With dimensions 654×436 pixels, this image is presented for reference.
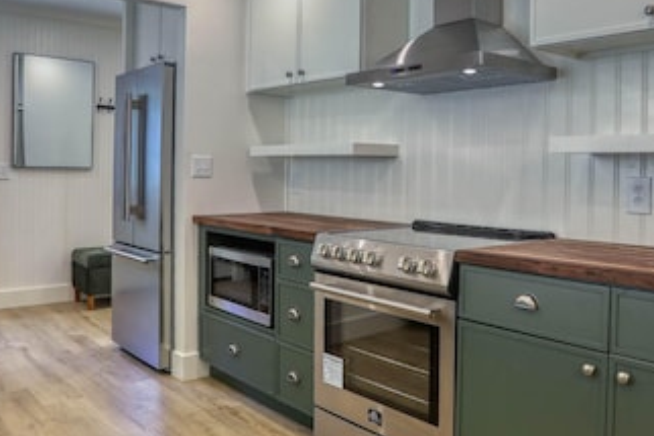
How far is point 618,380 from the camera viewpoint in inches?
70.5

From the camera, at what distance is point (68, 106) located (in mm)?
5690

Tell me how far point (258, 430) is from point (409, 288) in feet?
3.87

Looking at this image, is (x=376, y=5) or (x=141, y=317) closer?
(x=376, y=5)

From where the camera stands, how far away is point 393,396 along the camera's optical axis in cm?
252

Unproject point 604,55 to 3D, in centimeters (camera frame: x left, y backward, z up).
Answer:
(-107, -242, 63)

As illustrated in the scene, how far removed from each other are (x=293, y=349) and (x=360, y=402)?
1.72 feet

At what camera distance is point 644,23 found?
197 cm

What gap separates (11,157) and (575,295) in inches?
195

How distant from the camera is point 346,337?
8.95 ft

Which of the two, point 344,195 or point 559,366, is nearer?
point 559,366

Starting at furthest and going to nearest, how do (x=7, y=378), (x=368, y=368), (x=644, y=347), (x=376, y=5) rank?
1. (x=7, y=378)
2. (x=376, y=5)
3. (x=368, y=368)
4. (x=644, y=347)

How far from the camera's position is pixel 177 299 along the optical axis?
12.5 ft

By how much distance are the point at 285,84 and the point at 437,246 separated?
64.0 inches

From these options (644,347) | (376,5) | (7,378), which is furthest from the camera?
(7,378)

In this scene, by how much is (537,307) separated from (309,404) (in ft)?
4.43

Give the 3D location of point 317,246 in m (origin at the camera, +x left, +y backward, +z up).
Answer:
(0.03, -2.80, -0.12)

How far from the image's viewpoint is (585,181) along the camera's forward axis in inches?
98.6

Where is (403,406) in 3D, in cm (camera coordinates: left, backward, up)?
(-29, -247, -70)

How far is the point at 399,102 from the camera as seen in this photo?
331 cm

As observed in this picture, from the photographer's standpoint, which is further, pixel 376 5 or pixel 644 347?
pixel 376 5

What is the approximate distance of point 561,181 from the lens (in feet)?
8.49

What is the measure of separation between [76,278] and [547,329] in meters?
4.62
